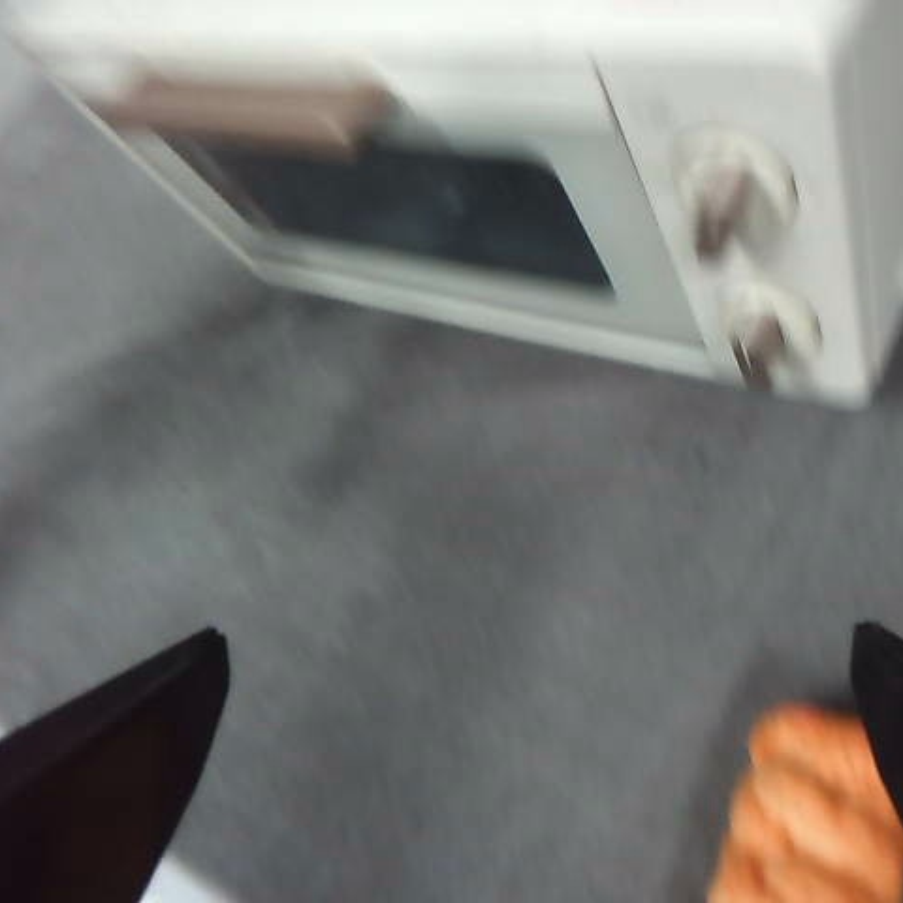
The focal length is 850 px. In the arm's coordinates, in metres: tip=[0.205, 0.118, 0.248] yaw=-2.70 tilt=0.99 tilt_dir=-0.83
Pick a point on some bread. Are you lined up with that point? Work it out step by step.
Bread: at (817, 817)
Spot straight below the gripper: (776, 834)
Offset right in the image ≈ 0.013 m
Offset up in the image ≈ 0.005 m
Image right, in the arm's axes = (cos(yaw), sin(yaw)) = (cos(-2.70), sin(-2.70)) = (-0.904, -0.427)
Image up, in the arm's axes = (-sin(yaw), cos(yaw)) = (0.427, -0.904)
Move = offset right × image right + offset up × image up = 0.013 × (-0.904, -0.427) + 0.005 × (0.427, -0.904) = (-0.010, -0.010) m
Target = tip + move = (0.205, 0.118) + (-0.010, -0.010) = (0.195, 0.108) m
Distance to move = √((-0.010)² + (-0.010)²) = 0.014 m
Lined up (within 0.02 m)? 0.014 < 0.02, so yes
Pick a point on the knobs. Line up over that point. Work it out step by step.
Knobs: at (742, 189)
Spot straight below the gripper: (776, 834)
Offset right in the image ≈ 0.033 m (measured in the arm's xy plane; from this camera angle, the point appears left of the landing spot)
Offset up in the image ≈ 0.152 m
Image right, in the arm's axes = (cos(yaw), sin(yaw)) = (cos(-2.70), sin(-2.70)) = (-0.904, -0.427)
Image up, in the arm's axes = (-sin(yaw), cos(yaw)) = (0.427, -0.904)
Move = offset right × image right + offset up × image up = 0.033 × (-0.904, -0.427) + 0.152 × (0.427, -0.904) = (0.035, -0.151) m
Target = tip + move = (0.205, 0.118) + (0.035, -0.151) = (0.240, -0.033) m
Distance to move = √(0.035² + (-0.151)²) = 0.155 m
Lined up before the move (within 0.02 m)? 0.155 ≥ 0.02, so no
